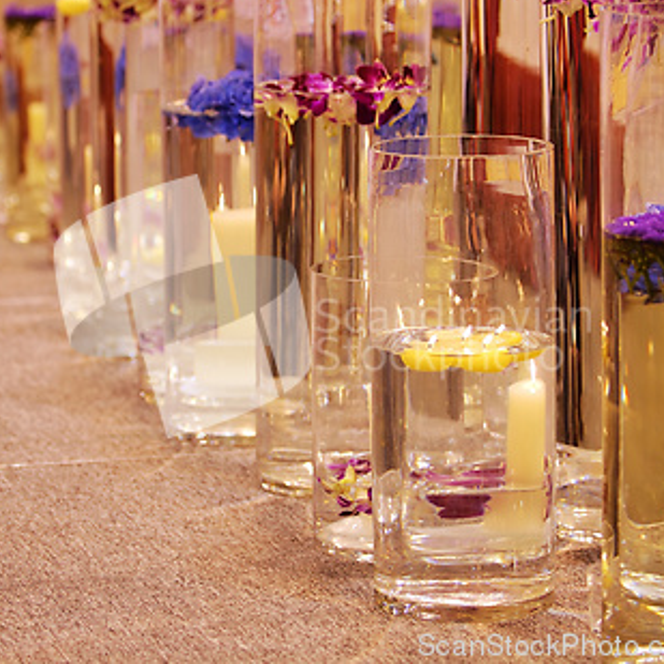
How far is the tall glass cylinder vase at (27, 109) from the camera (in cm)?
354.3
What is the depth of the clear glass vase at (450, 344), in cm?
165.6
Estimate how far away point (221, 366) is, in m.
2.086
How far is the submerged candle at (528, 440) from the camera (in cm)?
165.5
